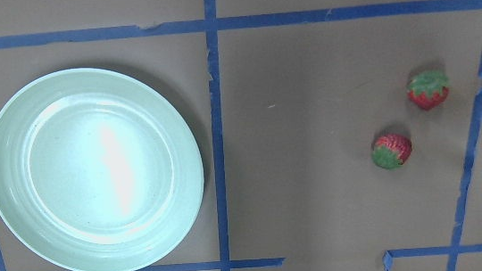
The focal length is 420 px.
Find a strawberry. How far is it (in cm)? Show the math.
Position in the image: (427, 91)
Edges: (421, 73), (436, 104)
Size in the image = √((436 − 421)² + (104 − 73)²) = 34 px
True size ≈ 2.9 cm
Depth = focal length × true size ÷ size in the image = 420 × 2.9 ÷ 34 = 35.8 cm
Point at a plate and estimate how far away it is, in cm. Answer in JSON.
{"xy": [95, 179], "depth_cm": 39.8}
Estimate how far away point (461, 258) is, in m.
0.436
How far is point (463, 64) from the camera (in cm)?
36.5
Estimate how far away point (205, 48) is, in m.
0.361
